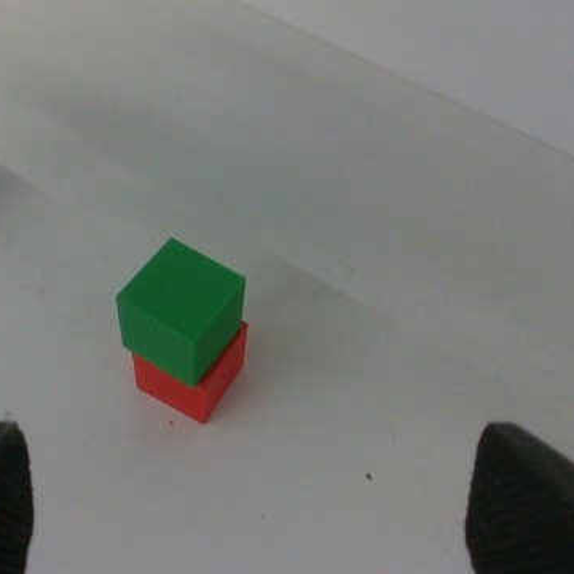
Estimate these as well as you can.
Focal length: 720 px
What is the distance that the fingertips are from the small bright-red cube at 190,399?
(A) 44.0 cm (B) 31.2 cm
B
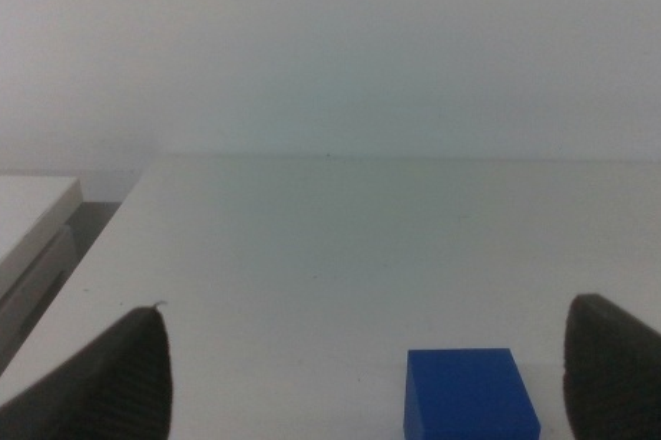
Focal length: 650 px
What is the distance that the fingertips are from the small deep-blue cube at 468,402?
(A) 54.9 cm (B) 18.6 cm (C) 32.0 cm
B
